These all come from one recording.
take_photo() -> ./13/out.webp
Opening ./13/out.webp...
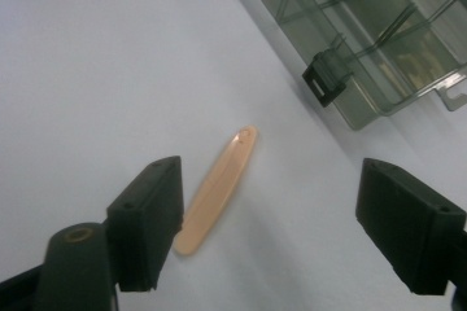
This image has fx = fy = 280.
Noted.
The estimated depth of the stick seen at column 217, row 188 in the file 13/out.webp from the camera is 16 cm.
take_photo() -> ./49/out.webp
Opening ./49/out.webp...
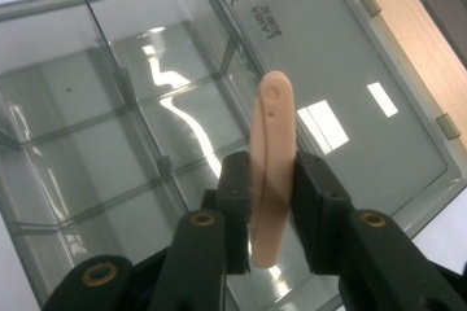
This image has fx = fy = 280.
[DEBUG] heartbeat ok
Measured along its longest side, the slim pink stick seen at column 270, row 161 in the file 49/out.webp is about 7 cm.
